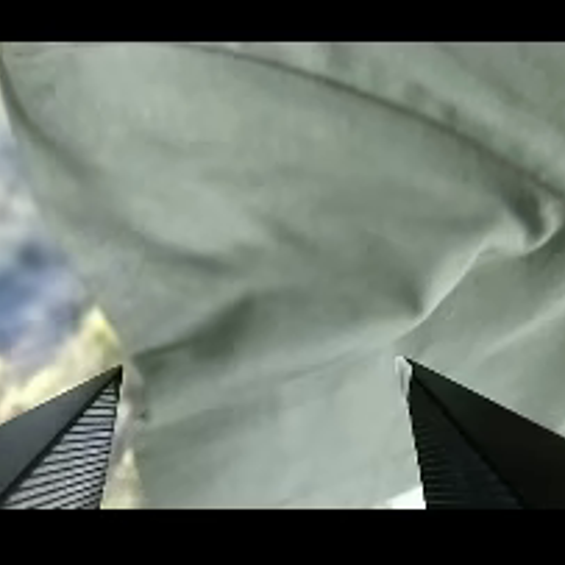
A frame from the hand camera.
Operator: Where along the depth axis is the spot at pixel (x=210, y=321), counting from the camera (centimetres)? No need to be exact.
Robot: About 19 centimetres.
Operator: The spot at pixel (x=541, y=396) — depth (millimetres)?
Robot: About 265 millimetres.
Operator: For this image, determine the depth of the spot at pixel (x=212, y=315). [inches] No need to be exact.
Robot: About 8 inches.
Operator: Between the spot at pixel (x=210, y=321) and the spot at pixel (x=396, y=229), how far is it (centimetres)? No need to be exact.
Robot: About 7 centimetres.
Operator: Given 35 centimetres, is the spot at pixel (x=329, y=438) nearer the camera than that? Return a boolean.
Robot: True
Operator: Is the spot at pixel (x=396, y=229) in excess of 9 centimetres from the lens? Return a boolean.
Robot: True
